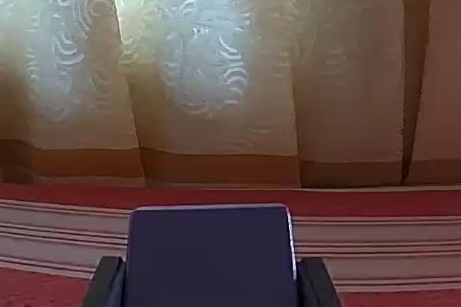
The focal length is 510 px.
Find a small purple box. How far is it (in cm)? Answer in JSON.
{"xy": [208, 288], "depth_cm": 10.9}
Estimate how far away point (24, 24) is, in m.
0.467
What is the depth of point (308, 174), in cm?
49.8
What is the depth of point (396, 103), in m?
0.459
